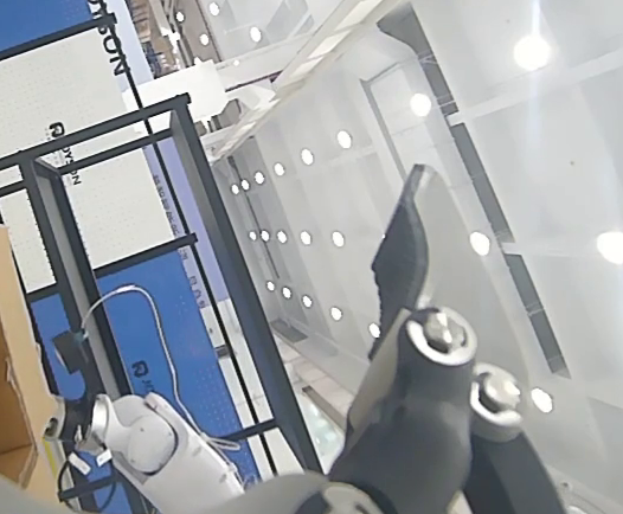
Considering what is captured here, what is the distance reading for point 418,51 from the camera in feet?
18.457

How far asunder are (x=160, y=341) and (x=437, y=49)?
12.147ft

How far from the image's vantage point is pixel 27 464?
47.6cm

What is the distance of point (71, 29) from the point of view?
118.58 inches

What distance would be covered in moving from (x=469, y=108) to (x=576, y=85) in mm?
812

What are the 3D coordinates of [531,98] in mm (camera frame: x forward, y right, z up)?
(5113, 1764, 1298)

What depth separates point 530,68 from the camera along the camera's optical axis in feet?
16.478

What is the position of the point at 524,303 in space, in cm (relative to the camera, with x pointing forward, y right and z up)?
(581.5, 180.2, -37.1)

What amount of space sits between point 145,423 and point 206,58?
5208 mm

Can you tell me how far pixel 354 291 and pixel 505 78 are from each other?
2.716 meters

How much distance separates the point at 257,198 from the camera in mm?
6501

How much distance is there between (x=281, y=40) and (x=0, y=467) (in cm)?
566.1

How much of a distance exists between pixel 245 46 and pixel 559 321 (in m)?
3.685

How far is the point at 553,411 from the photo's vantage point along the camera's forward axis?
234.36 inches

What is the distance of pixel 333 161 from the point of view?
651.9cm

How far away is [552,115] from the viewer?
509.6cm

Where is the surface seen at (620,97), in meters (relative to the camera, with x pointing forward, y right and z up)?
(4.805, 2.263, 1.202)

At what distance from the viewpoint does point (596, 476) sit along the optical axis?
5.763 m
